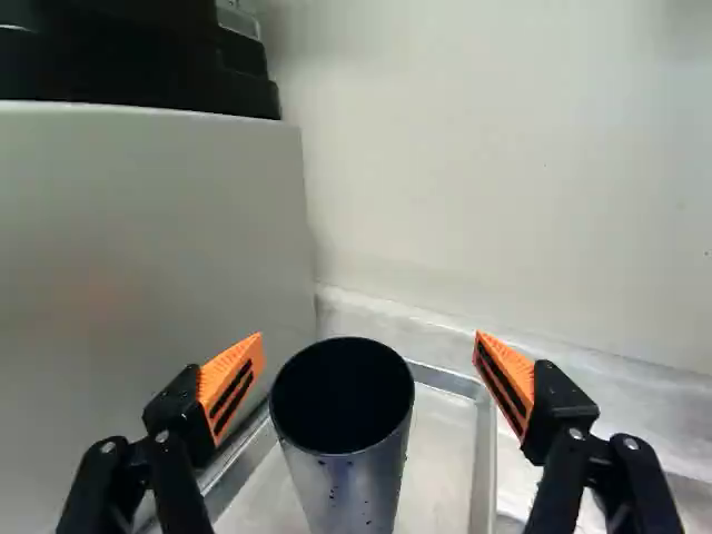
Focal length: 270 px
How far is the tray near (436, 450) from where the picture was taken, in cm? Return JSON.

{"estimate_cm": 28.8}

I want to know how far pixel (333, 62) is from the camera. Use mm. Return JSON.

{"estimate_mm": 302}

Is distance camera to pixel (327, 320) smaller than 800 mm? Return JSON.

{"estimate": true}

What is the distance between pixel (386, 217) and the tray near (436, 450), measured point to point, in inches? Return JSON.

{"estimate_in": 10.9}

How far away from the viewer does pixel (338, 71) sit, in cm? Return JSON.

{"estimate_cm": 30.4}

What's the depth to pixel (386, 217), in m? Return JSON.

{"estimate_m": 0.348}

